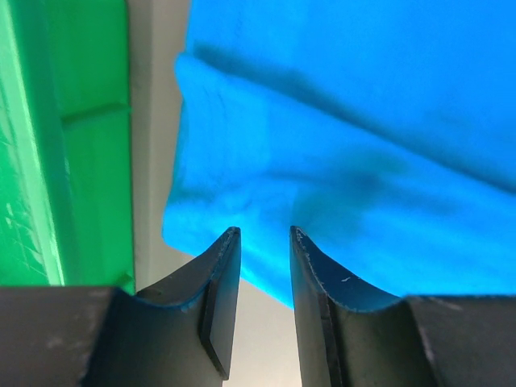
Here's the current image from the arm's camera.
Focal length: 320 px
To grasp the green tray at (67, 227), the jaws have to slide left.
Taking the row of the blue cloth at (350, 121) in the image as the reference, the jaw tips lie below it.
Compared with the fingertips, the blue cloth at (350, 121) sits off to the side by 3.3 cm to the right.
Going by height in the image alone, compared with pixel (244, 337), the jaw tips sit higher.
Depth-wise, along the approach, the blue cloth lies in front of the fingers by 1.9 cm.
